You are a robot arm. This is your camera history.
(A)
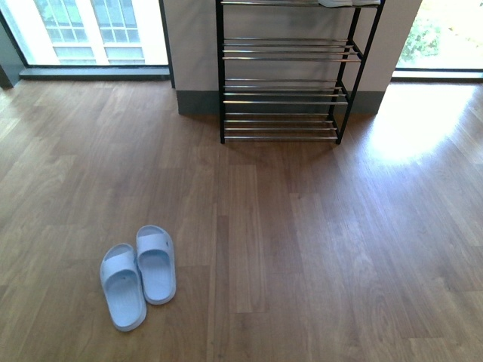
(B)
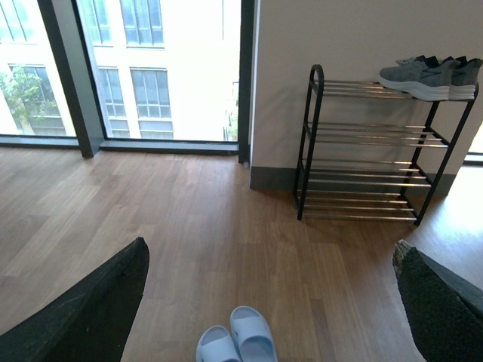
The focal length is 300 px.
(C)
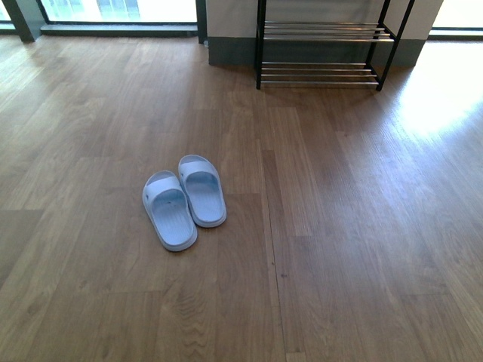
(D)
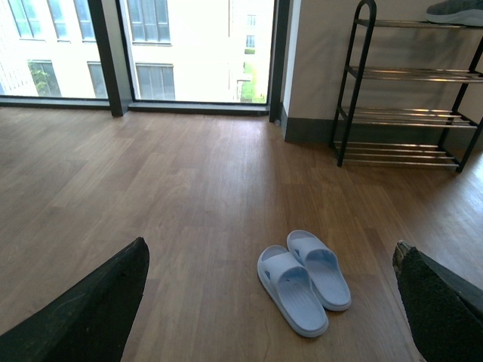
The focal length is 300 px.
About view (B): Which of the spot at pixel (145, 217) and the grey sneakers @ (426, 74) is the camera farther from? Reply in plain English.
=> Of the spot at pixel (145, 217) and the grey sneakers @ (426, 74), the camera is farther from the spot at pixel (145, 217).
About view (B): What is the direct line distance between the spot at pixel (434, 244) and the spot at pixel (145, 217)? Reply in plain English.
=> The estimated distance from the spot at pixel (145, 217) to the spot at pixel (434, 244) is 101.2 cm.
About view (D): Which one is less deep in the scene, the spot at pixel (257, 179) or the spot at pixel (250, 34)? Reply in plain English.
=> From the camera's viewpoint, the closer of the spot at pixel (257, 179) and the spot at pixel (250, 34) is the spot at pixel (257, 179).
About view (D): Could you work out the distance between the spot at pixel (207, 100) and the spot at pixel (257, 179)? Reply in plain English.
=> The straight-line distance between the spot at pixel (207, 100) and the spot at pixel (257, 179) is 96.4 cm.
